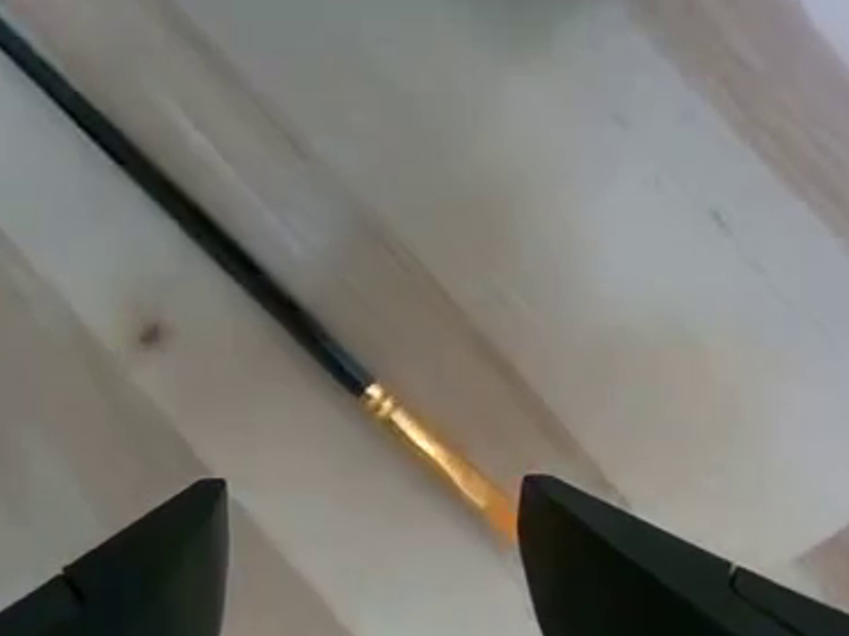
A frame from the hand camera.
**Which half, bottom or top, does the thin paintbrush at x=259, y=291 occupy after the frame is given a three-quarter turn clockwise?**
bottom

**If we cropped this photo down to only its right half, would the thin paintbrush at x=259, y=291 still be in it?**
no

